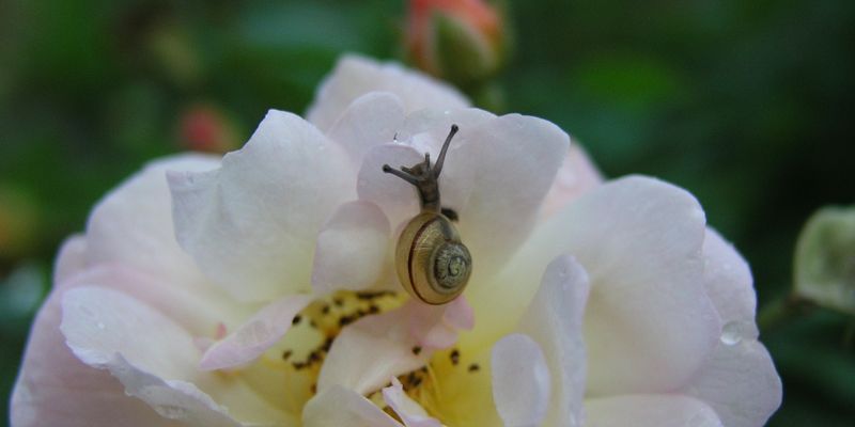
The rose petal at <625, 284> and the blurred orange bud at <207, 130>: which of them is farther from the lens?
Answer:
The blurred orange bud, I'd say.
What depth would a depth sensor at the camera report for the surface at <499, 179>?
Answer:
Around 15.9 centimetres.
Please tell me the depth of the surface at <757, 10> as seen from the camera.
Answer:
The surface at <757, 10> sits about 26.3 centimetres away.
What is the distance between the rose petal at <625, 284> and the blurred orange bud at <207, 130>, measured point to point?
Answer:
10.9 centimetres
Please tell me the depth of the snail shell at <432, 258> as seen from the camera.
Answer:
I'd say 14.9 centimetres.
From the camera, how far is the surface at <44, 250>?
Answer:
Depth: 29.7 centimetres.
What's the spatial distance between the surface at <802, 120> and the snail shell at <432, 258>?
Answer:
Best guess: 11.0 centimetres.
